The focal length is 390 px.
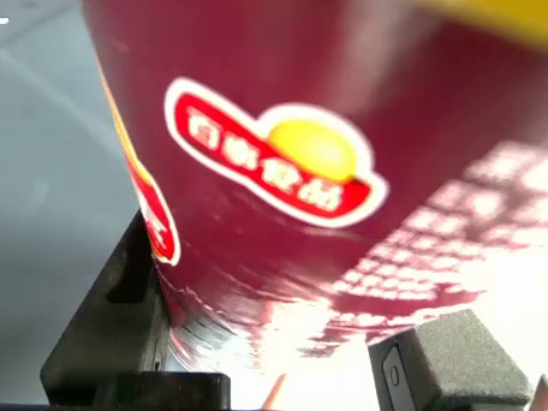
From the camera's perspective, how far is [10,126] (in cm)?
24.0

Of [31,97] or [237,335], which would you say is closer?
[237,335]

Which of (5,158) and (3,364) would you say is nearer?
(3,364)

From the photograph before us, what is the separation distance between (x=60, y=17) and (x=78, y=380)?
1.037 feet

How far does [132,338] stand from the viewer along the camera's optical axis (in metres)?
0.072

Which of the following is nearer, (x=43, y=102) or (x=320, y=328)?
(x=320, y=328)

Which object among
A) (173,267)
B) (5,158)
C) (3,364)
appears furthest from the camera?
(5,158)

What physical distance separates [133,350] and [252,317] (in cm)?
2.2

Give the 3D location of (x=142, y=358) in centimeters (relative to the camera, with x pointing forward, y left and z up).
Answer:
(6.9, 2.4, -2.7)

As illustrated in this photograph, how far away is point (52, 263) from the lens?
0.213 m

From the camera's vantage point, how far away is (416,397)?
0.256ft

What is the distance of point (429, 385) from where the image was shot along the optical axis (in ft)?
0.246

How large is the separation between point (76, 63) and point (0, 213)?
12.8cm

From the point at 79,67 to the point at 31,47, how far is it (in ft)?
0.119

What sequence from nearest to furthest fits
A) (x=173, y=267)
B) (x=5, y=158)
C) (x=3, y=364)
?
(x=173, y=267), (x=3, y=364), (x=5, y=158)

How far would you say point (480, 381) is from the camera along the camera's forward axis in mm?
75

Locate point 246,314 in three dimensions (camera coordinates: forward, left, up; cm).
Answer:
(7.1, 0.5, -1.9)

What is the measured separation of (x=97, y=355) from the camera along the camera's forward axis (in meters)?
0.068

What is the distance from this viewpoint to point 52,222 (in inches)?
8.80

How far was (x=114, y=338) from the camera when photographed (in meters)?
0.071

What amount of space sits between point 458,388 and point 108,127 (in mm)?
257

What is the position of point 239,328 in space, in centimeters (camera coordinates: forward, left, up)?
(7.8, 0.7, -2.4)

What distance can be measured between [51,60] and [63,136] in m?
0.067
